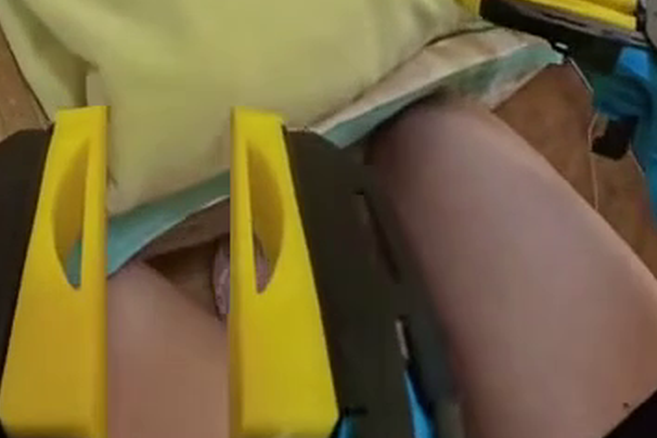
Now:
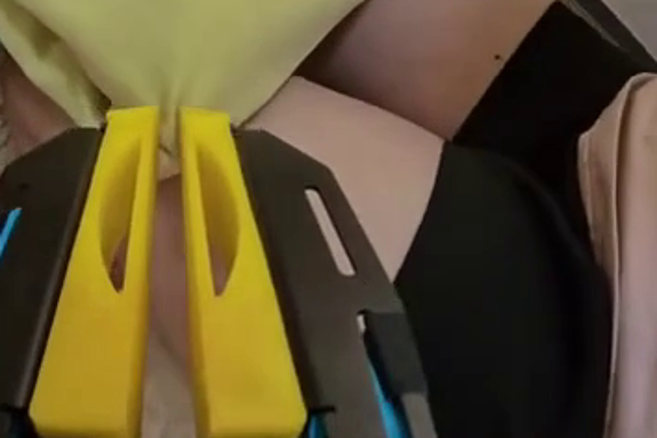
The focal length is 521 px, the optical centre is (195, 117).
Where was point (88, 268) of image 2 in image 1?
moved
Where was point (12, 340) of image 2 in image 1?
on the gripper
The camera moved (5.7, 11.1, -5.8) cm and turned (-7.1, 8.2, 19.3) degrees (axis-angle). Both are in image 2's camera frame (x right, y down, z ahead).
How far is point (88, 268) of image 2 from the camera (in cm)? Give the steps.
Same point in image 1: it moved, so can't triangulate
Depth by eye ≈ 8.3 cm
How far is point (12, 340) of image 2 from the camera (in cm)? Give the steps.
Same point in image 1: it moves with the camera, so can't triangulate
Depth by eye ≈ 7.0 cm
